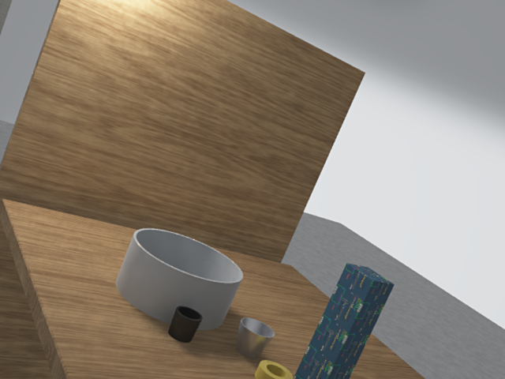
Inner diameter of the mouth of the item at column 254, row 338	55 mm
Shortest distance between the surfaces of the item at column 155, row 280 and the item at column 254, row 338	41 mm
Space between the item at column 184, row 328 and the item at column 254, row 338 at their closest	65 mm
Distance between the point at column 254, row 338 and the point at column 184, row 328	110 mm
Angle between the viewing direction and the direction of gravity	81 degrees
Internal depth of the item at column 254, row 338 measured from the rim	43 mm
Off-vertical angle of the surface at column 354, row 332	0 degrees
